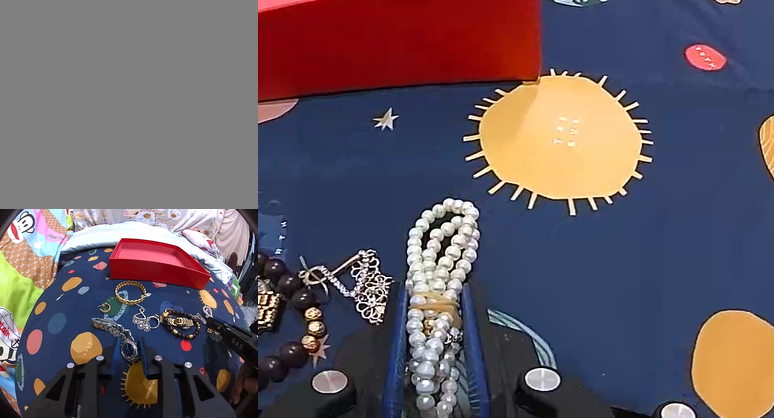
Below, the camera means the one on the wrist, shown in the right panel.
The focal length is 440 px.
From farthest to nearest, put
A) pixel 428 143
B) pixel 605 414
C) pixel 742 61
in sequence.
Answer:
pixel 742 61 > pixel 428 143 > pixel 605 414

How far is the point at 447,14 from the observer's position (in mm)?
151

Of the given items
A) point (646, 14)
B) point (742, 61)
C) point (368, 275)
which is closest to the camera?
point (368, 275)

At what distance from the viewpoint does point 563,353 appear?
121mm

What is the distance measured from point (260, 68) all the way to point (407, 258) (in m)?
0.117

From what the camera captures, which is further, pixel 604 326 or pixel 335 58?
pixel 335 58

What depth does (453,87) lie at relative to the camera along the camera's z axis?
181 mm

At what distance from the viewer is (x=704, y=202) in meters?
0.148

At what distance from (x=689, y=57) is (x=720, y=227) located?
0.304 ft

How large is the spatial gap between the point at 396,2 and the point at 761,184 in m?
0.153

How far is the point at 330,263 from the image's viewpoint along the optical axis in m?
0.138

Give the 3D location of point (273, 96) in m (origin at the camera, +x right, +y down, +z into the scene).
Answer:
(-0.113, -0.054, 0.181)

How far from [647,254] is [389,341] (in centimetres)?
8.7

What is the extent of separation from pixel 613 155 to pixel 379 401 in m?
0.120

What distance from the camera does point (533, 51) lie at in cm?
16.7

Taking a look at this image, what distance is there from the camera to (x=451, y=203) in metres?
0.140

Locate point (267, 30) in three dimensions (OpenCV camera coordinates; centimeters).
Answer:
(-9.9, -7.3, 14.8)

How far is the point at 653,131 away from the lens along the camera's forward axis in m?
0.166

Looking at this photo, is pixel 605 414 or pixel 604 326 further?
pixel 604 326

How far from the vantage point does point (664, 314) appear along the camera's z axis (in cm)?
12.7

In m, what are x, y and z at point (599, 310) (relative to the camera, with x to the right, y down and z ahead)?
(0.025, 0.030, 0.128)

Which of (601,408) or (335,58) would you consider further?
(335,58)

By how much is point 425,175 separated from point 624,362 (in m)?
0.093
